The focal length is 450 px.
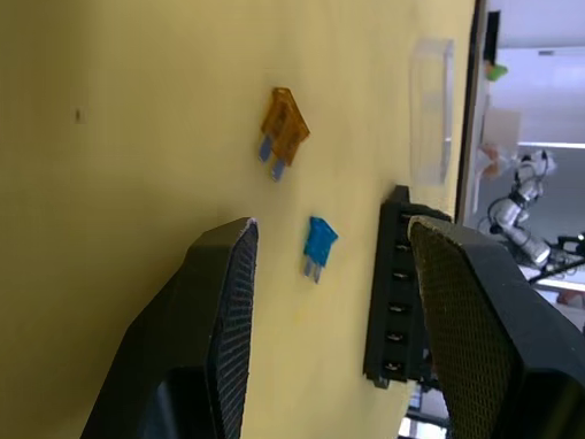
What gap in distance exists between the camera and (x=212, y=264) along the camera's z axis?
0.239 ft

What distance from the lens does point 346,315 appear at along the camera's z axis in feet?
0.66

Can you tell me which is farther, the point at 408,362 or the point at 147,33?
the point at 408,362

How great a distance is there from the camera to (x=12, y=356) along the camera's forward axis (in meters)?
0.06

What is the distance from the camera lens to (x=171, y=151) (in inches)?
3.33

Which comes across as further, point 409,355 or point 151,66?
point 409,355

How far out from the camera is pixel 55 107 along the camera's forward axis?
0.203 feet

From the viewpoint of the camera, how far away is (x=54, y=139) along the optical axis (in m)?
0.06

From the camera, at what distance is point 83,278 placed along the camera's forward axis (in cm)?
7.0

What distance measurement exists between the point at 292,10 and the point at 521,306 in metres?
0.10

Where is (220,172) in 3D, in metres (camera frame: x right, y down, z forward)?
(-0.016, -0.011, 0.100)

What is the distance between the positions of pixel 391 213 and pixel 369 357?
3.00 inches

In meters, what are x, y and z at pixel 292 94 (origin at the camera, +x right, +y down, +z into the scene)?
(0.000, -0.037, 0.130)

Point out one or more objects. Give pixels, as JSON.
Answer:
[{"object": "clear cover", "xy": [432, 108]}]

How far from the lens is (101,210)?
0.07 meters

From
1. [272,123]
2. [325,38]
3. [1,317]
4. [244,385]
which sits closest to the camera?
[1,317]

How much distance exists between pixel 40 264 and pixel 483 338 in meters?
0.06

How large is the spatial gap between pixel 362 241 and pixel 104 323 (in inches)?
6.10
